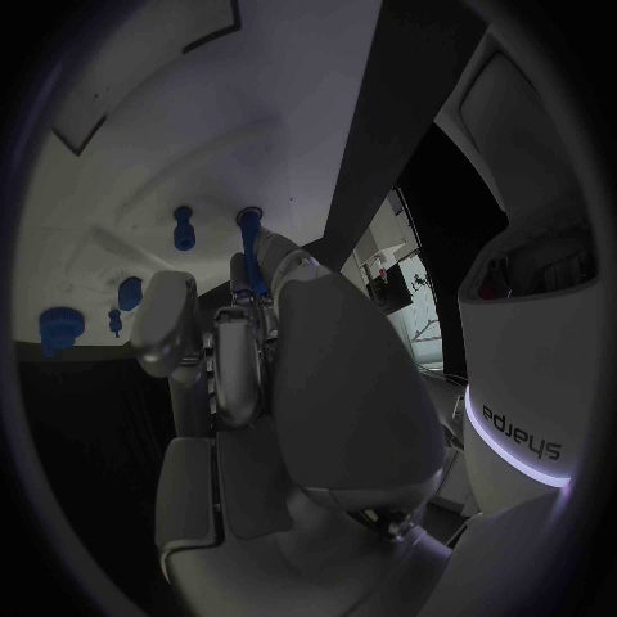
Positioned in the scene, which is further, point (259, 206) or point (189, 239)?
point (259, 206)

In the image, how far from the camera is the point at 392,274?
1.56 meters

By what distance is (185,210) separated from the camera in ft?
0.29

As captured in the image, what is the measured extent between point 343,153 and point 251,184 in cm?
7.5

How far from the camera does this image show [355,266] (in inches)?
61.39

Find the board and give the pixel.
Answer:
[167,115]

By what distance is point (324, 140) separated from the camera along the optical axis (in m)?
0.10

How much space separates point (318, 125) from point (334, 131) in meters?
0.01

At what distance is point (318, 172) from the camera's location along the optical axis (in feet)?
0.41

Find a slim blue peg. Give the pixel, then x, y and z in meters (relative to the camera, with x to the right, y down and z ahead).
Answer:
(247, 239), at (-0.042, -0.041, 0.122)

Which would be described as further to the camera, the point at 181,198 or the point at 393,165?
the point at 393,165

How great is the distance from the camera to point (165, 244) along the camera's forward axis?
103 mm

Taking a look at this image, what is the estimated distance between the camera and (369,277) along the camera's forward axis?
161.8 cm

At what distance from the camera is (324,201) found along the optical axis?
0.542 ft

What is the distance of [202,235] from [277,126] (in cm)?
8.7

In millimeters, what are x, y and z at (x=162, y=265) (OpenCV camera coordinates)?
(-123, -30, 120)

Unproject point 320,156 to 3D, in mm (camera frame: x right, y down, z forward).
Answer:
(12, -90, 110)

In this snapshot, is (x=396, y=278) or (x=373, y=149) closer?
(x=373, y=149)
